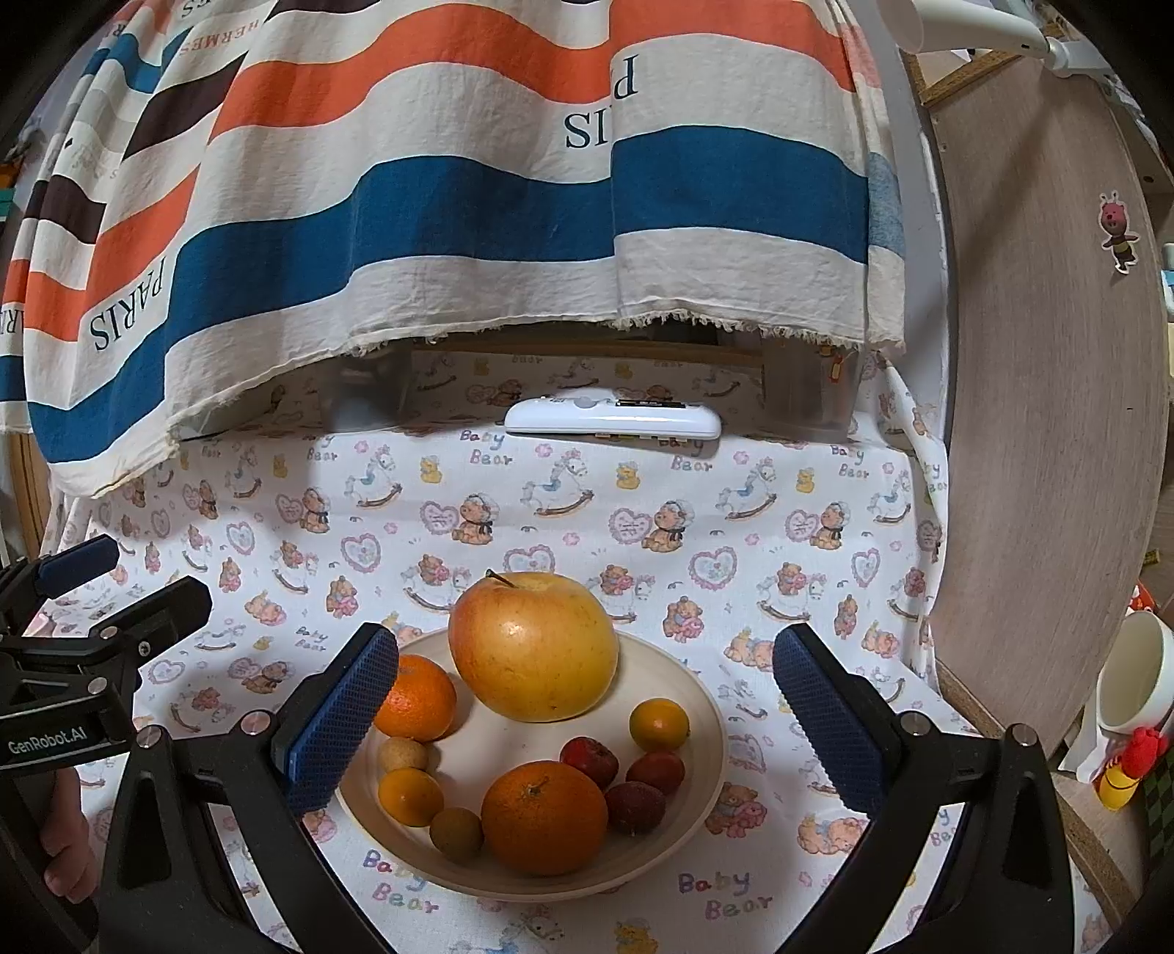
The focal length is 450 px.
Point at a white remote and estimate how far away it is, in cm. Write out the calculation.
Pixel: (540, 415)
Edge pixels: (506, 413), (720, 420)
Apparent span = √((720 − 506)² + (420 − 413)²) = 214 px
Actual span ≈ 13.9 cm
Distance from the camera = focal length × actual span ÷ apparent span = 450 × 13.9 ÷ 214 = 29.2 cm
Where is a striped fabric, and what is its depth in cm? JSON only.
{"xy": [271, 187], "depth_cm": 19.0}
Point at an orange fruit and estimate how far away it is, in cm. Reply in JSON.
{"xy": [544, 816], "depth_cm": 13.3}
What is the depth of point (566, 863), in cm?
12.6
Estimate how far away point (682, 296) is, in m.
0.22
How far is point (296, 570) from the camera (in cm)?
31.9
